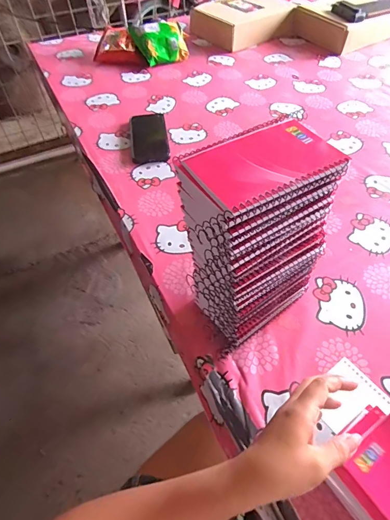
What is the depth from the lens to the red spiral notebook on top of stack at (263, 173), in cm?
32.1
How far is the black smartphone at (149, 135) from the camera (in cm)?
75.1
